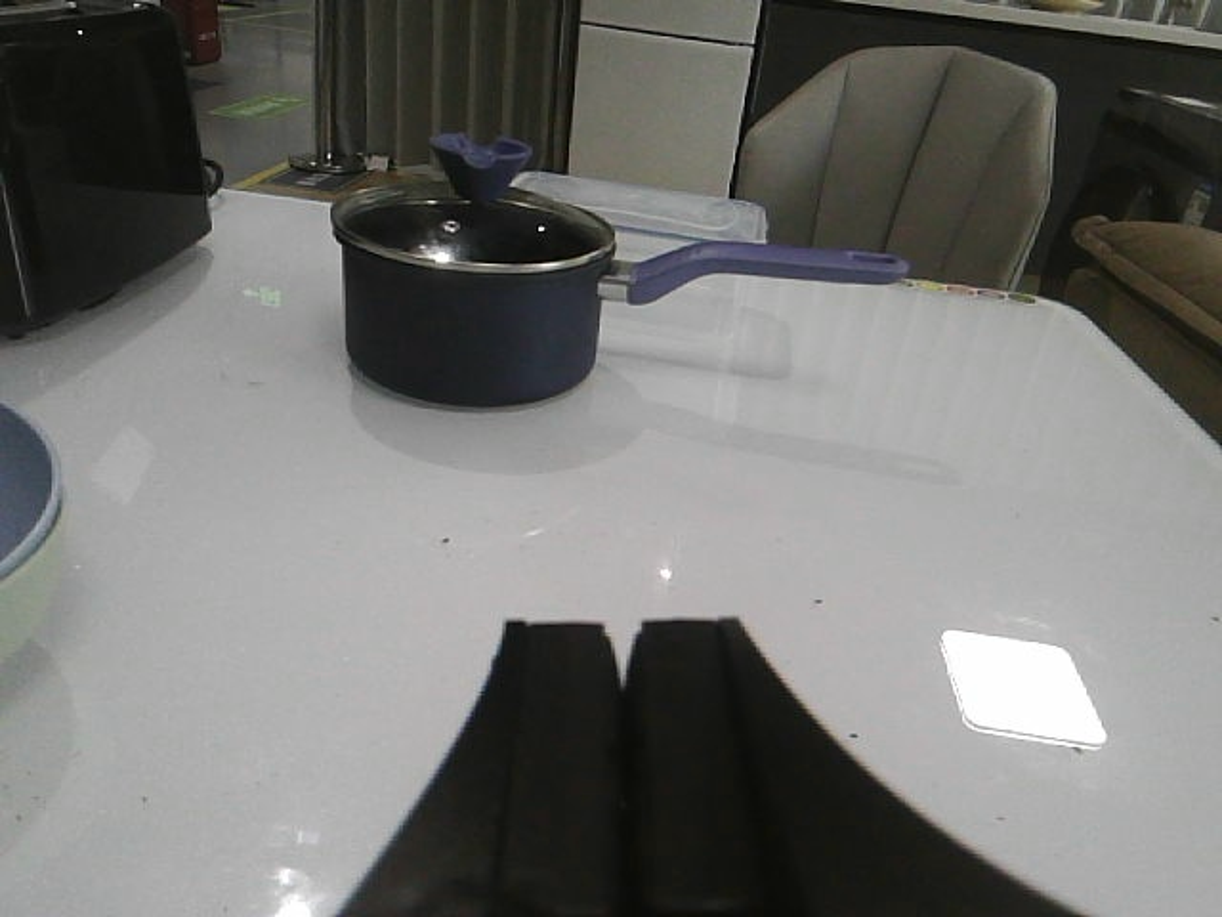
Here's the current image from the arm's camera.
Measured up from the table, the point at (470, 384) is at 1.7 cm.
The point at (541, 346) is 3.9 cm above the table.
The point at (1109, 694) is 0.0 cm above the table.
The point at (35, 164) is 10.2 cm above the table.
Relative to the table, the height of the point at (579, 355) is 2.2 cm.
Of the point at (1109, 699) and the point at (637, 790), the point at (1109, 699) is lower.
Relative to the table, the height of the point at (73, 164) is 9.6 cm.
